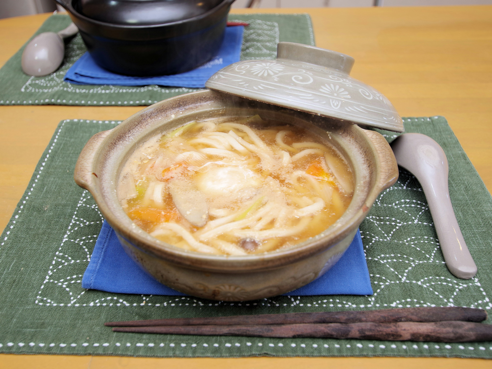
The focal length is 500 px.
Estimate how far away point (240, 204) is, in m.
0.353
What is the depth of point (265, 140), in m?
0.414
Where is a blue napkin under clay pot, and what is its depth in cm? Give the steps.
Location: (139, 282)
Edge pixels: (88, 268), (367, 276)
Span in the image = sqrt((367 - 88)**2 + (276 - 268)**2) = 279 px
Real span ~ 19.5 cm
Depth = focal length * real span / span in the image = 500 * 19.5 / 279 = 34.9 cm
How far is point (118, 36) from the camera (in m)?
0.505
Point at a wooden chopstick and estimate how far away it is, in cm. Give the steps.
Location: (326, 318)
Edge pixels: (104, 324), (485, 312)
Span in the image = sqrt((485 - 104)**2 + (324 - 312)**2) = 381 px
Real span ~ 24.6 cm
Depth = focal length * real span / span in the image = 500 * 24.6 / 381 = 32.3 cm
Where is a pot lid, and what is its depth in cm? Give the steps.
Location: (308, 85)
Edge pixels: (221, 69), (398, 114)
Span in the image = sqrt((398 - 221)**2 + (114 - 69)**2) = 183 px
Real span ~ 13.6 cm
Depth = focal length * real span / span in the image = 500 * 13.6 / 183 = 37.2 cm
